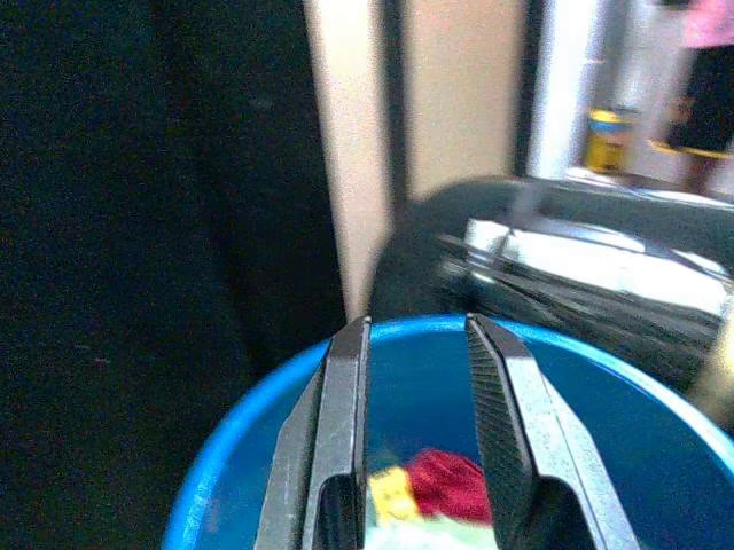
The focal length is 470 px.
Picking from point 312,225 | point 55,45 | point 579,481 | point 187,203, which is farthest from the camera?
point 312,225

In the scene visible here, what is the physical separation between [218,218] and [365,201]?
1.591 feet

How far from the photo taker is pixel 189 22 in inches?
11.96

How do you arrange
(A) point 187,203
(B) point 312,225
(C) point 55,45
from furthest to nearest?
(B) point 312,225 > (A) point 187,203 > (C) point 55,45

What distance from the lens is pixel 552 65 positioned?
3.032 feet

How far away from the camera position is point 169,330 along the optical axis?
36.9 centimetres

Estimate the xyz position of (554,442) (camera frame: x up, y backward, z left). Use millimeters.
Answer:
(-26, -69, -28)

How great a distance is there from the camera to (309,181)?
0.413 meters

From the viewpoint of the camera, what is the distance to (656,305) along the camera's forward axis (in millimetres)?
305

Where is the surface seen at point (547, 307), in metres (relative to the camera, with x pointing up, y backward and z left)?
(-0.029, -0.330, -0.128)

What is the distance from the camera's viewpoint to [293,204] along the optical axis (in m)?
0.411

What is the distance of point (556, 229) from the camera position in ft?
1.189

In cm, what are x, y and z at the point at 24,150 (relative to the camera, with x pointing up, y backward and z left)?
(6.8, -26.6, 20.1)

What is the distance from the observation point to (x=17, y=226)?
0.906ft

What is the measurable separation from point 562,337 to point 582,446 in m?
0.270

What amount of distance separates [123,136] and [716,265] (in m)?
0.403

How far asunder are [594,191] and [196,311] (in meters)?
0.340

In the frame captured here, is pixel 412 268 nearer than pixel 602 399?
No

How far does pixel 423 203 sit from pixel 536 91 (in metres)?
0.626

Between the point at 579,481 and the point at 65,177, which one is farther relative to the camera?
the point at 65,177

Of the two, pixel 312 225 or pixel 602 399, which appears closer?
pixel 602 399

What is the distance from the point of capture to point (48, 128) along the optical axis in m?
0.270

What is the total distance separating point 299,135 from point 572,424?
359 mm
